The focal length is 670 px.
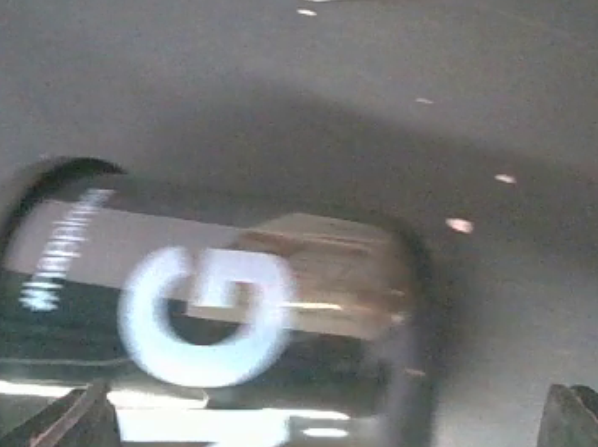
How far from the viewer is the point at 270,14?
206 millimetres

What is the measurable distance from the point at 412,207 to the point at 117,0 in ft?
0.42

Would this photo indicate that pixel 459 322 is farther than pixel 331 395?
Yes

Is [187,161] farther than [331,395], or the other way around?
[187,161]

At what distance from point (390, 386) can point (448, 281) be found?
0.198ft

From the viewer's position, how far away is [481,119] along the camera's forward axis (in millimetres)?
179

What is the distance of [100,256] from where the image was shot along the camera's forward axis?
136 millimetres

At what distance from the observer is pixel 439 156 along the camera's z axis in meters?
0.18

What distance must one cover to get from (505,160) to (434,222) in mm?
26

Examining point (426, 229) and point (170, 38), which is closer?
point (426, 229)

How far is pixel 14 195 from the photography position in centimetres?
14.4

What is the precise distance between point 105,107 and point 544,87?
144 mm

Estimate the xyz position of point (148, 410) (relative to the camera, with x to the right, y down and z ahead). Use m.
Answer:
(-0.029, 0.036, 0.128)

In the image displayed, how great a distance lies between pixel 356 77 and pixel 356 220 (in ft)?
0.21

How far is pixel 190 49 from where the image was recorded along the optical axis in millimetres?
217

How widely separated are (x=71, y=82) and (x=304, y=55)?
0.09 metres

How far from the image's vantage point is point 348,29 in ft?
0.64

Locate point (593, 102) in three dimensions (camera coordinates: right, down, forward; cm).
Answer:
(7.6, -3.1, 16.8)

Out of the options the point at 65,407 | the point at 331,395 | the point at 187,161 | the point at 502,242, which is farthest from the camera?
the point at 187,161

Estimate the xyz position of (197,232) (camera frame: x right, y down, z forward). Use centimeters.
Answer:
(-2.1, 0.2, 13.9)

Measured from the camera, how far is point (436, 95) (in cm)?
18.4

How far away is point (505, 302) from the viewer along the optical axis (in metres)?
0.18

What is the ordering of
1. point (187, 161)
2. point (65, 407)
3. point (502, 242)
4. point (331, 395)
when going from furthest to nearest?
point (187, 161)
point (502, 242)
point (331, 395)
point (65, 407)
